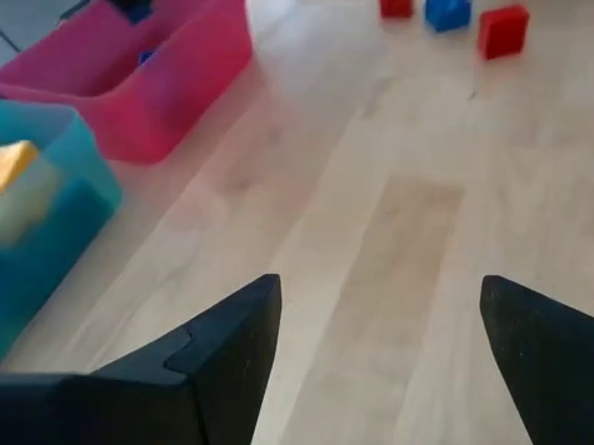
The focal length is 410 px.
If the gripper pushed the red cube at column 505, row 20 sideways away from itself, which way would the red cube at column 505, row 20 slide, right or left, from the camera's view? right
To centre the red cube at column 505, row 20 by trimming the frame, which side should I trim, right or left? left
